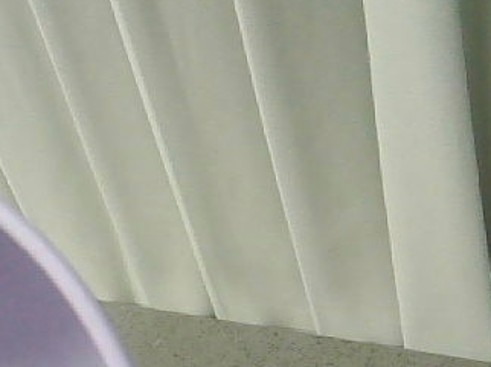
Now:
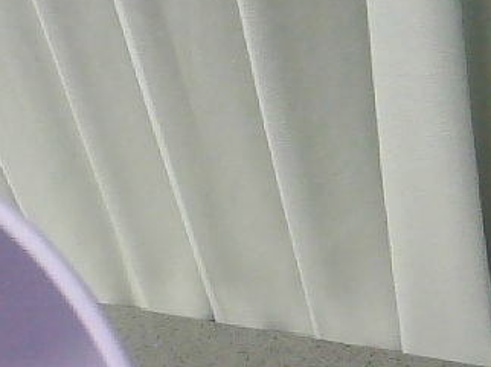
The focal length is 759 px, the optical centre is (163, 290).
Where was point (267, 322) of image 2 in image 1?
[268, 318]
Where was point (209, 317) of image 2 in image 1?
[209, 314]
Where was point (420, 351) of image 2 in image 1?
[421, 346]
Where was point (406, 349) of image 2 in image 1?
[407, 345]
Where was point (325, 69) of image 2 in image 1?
[322, 64]
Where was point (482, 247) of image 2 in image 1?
[483, 242]
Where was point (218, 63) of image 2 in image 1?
[215, 59]
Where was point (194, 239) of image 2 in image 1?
[194, 237]
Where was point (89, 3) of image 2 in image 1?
[84, 1]
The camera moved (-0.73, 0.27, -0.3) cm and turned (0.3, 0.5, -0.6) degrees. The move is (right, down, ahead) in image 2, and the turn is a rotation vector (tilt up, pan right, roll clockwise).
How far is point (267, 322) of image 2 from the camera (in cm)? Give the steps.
In image 1: (268, 318)
Lens distortion: small
Without the rotation = (268, 318) rotated by (-0.3, -0.5, 0.6) degrees = (261, 323)
Parallax in x = 261 - 267 = -6 px, too small to triangulate
Depth by eye ≈ 84.9 cm
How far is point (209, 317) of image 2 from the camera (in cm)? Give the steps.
In image 1: (209, 314)
Lens distortion: small
Without the rotation = (209, 314) rotated by (-0.3, -0.5, 0.6) degrees = (202, 318)
Parallax in x = 202 - 209 = -7 px, too small to triangulate
Depth by eye ≈ 90.1 cm
